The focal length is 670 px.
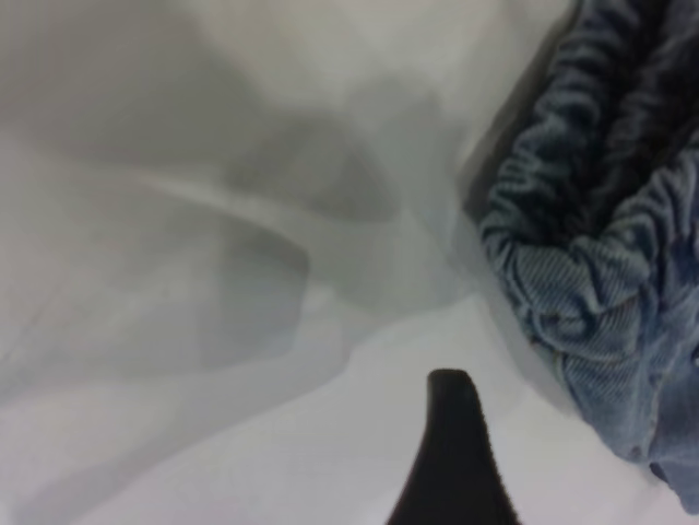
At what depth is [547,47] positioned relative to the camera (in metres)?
0.146

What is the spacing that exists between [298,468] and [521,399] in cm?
9.4

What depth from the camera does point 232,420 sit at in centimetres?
13.5

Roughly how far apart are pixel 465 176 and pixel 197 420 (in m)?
0.077

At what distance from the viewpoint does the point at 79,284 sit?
99 millimetres

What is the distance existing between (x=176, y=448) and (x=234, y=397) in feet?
0.048

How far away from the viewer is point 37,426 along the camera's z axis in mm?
108

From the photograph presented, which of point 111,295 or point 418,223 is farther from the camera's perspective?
point 418,223

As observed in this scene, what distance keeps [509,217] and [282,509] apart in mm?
88

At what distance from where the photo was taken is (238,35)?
0.316 ft

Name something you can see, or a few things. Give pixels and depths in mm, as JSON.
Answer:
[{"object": "gathered waistband", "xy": [595, 219], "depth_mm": 155}]

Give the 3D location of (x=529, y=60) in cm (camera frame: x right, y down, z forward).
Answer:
(3.7, -4.4, 14.3)

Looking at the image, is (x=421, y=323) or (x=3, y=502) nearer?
(x=3, y=502)

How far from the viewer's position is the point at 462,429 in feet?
0.335

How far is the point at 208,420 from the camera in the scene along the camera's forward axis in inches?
5.13

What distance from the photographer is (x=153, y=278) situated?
109 millimetres

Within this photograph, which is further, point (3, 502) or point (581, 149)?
point (581, 149)

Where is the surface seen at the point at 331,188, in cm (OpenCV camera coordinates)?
(-0.5, -1.5, 12.3)
